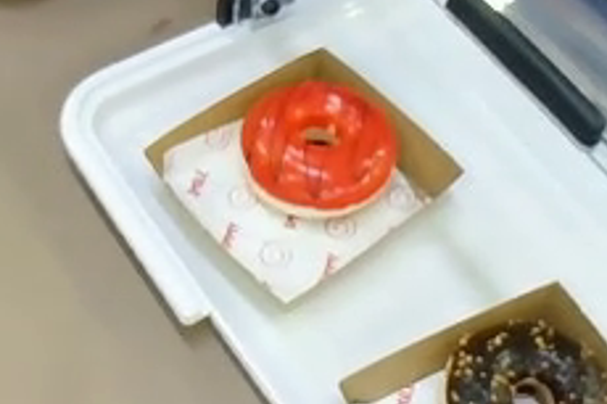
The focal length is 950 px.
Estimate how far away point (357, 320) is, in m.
0.527
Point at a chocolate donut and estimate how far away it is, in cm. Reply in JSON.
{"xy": [531, 402], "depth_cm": 48.8}
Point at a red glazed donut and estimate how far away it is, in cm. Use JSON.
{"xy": [320, 146], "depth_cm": 55.2}
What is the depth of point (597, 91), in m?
0.391
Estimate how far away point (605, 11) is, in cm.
45.2
